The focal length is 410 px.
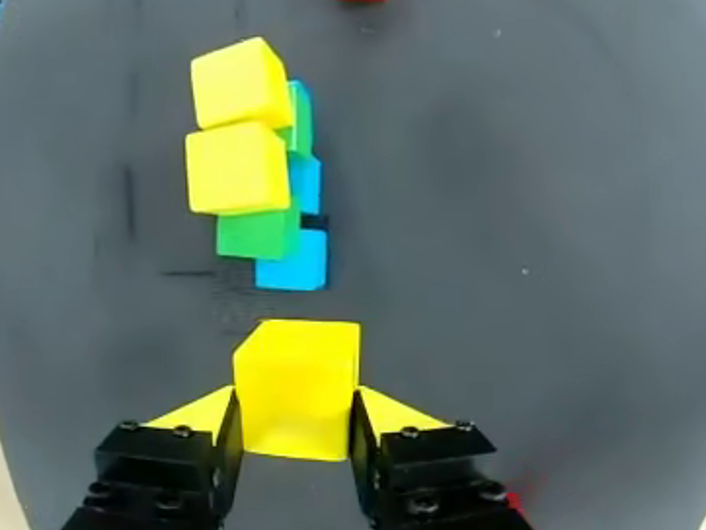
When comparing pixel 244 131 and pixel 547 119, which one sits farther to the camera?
pixel 547 119

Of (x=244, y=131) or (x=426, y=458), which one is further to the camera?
(x=244, y=131)

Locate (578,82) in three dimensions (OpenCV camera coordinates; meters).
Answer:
(0.139, -0.104, 0.201)

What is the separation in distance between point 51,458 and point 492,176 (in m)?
0.42

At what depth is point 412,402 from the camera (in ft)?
0.74

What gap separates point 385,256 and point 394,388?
7.6cm

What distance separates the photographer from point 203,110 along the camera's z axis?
137 mm

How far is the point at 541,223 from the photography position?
21.1 centimetres

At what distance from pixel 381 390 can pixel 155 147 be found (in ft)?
0.68

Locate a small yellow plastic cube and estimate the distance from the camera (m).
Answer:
(295,378), 0.103 m

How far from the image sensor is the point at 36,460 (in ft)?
0.90

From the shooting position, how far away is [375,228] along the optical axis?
0.731 feet

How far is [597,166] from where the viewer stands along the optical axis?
20.4 cm

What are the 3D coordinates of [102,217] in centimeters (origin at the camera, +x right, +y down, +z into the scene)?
(-17.2, -3.1, 24.4)

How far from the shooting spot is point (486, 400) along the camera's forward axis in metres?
0.22

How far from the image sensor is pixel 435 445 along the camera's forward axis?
0.262 feet

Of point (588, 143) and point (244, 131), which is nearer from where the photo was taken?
point (244, 131)

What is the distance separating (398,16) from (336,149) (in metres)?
0.09
